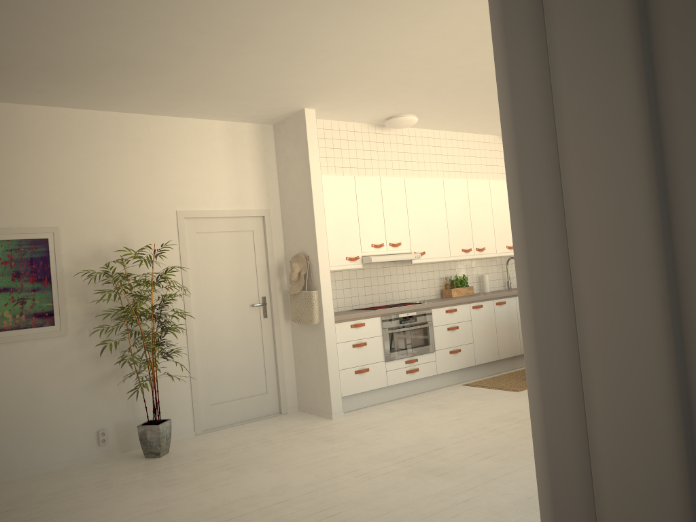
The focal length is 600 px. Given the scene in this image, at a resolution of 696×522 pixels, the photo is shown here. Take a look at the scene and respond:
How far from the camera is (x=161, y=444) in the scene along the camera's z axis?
478 cm

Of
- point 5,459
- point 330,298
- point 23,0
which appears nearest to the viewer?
point 23,0

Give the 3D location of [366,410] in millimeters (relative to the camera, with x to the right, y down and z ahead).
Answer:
(180, 1476, 5792)

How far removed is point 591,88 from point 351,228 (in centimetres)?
570

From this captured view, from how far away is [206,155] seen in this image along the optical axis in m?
5.68

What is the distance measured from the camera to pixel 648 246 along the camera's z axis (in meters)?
0.45

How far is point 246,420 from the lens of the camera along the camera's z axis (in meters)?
5.73

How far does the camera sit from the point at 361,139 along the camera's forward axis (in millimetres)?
6364

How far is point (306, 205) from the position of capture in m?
5.71

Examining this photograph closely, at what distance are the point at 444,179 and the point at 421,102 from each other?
1408 mm

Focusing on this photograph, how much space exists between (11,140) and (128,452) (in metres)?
2.69

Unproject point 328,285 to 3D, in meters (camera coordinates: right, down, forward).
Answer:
(-0.18, 0.27, 5.64)

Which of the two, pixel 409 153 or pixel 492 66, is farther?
pixel 409 153

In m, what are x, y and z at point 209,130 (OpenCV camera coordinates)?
(-1.32, -1.20, 5.72)

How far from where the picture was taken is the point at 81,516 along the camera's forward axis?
3641mm

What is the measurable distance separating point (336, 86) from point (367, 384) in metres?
2.80

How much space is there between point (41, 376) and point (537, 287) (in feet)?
16.3

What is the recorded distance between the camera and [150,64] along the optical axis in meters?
4.22

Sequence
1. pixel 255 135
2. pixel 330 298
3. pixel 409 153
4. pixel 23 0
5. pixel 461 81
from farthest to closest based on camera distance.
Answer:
pixel 409 153, pixel 255 135, pixel 330 298, pixel 461 81, pixel 23 0

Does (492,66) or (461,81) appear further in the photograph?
(461,81)

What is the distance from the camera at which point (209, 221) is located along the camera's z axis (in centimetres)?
567

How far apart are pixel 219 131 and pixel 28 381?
8.98 ft

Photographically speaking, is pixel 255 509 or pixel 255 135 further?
pixel 255 135
